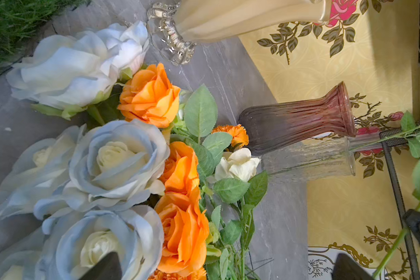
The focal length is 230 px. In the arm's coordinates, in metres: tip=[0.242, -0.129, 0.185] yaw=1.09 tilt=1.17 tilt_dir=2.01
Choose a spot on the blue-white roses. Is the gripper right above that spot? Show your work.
Blue-white roses: pixel (113, 158)
Spot straight below the gripper: (93, 250)
Error right in the picture ≈ 0.002 m
Error up in the picture ≈ 0.059 m
Picture right, in the arm's axes = (cos(yaw), sin(yaw)) = (cos(1.09), sin(1.09)) = (0.462, 0.887)
Picture up, in the arm's axes = (-sin(yaw), cos(yaw)) = (-0.887, 0.462)
Move = error right * picture right + error up * picture up = 0.002 * (0.462, 0.887) + 0.059 * (-0.887, 0.462) = (-0.051, 0.029) m
New position = tip + move = (0.242, -0.129) + (-0.051, 0.029) = (0.191, -0.100) m
Distance to move = sqrt((-0.051)^2 + 0.029^2) = 0.059 m
Lined up (within 0.02 m)? 0.059 >= 0.02, so no
